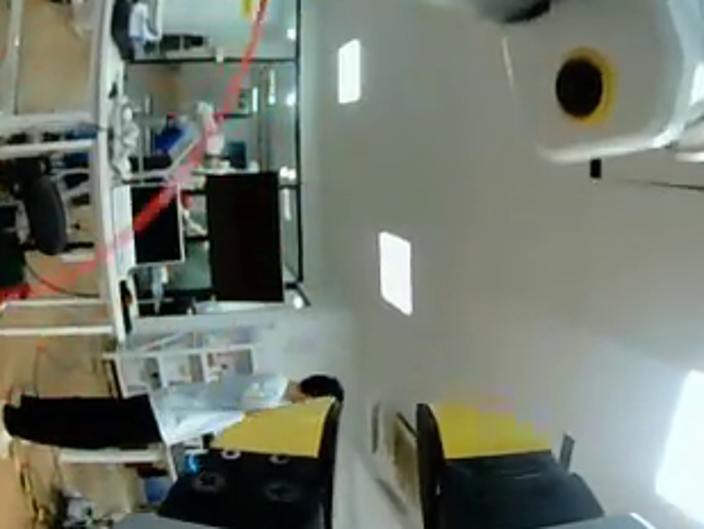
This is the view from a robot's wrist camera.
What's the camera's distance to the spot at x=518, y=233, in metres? 2.387 metres
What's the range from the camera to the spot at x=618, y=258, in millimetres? 1735 millimetres
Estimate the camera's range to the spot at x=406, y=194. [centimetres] 363.3 centimetres
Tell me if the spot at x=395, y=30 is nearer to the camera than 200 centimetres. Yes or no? no
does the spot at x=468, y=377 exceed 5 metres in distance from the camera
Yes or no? no
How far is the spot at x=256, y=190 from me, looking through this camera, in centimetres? 214.5 centimetres
